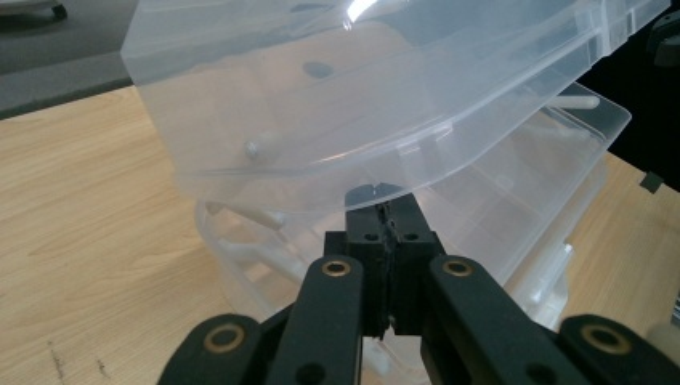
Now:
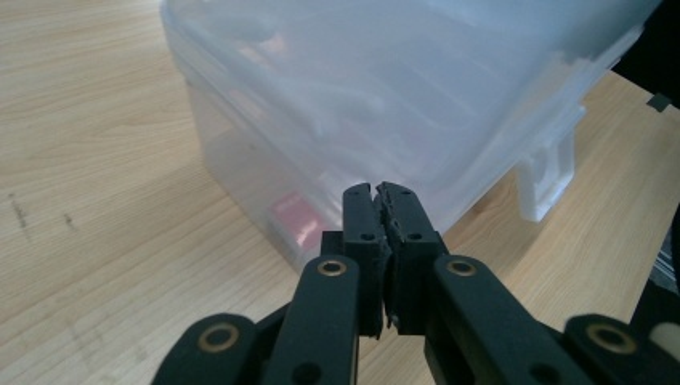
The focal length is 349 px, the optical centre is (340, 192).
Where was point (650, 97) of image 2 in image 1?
[642, 176]
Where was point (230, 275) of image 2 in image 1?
out of view
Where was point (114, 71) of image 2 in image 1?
[139, 195]
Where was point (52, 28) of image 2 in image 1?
[84, 153]
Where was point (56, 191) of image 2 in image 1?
[90, 335]
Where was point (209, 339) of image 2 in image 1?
on the gripper
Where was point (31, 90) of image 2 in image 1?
[66, 224]
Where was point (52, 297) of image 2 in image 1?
out of view
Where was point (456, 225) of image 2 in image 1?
hidden
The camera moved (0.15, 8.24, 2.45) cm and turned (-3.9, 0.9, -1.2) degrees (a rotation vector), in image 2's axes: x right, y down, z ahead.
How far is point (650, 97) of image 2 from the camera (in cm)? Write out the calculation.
Same point in image 1: (642, 176)
Lens distortion: small
Without the rotation = (642, 176) rotated by (3.9, -0.9, 1.2) degrees = (634, 159)
Parallax in y = 159 - 97 = 62 px
Pixels from centre = 159 - 192 = -33 px
Depth = (focal length * move down - pixels from centre * move ahead) / parallax = (349 * 8.24 - (-33) * 2.45) / 62 = (2875.76 - (-80.85)) / 62 = 2956.61 / 62 = 47.7 cm
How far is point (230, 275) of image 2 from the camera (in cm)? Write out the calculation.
Same point in image 1: out of view, so can't triangulate
Depth by eye ≈ 22.0 cm
